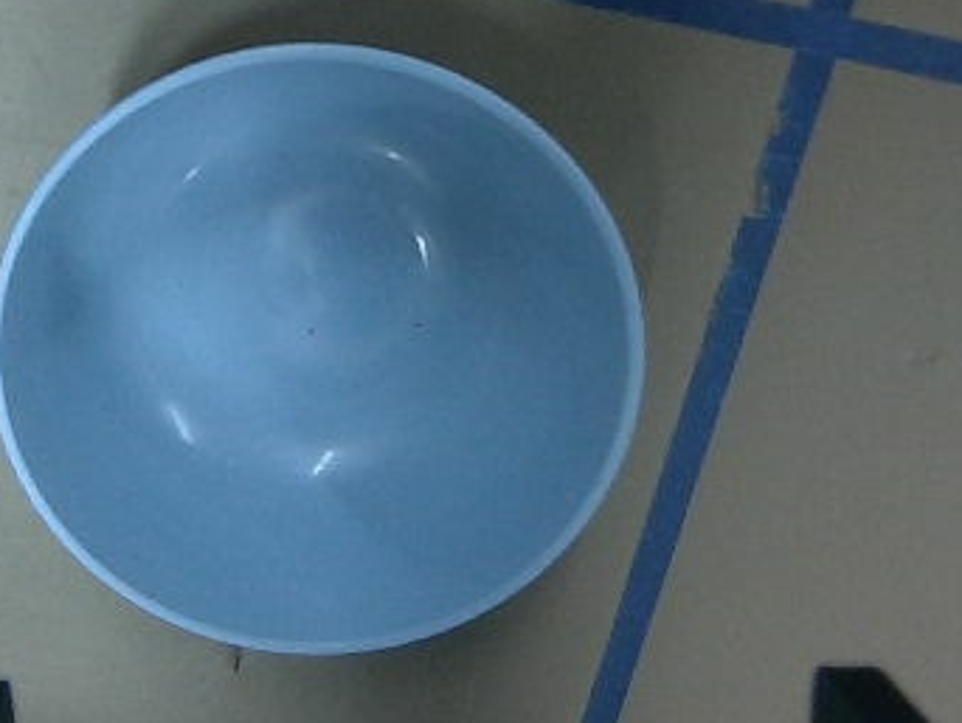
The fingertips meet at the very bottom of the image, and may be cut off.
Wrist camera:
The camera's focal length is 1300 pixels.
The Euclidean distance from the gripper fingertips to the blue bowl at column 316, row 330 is 16.4 cm.
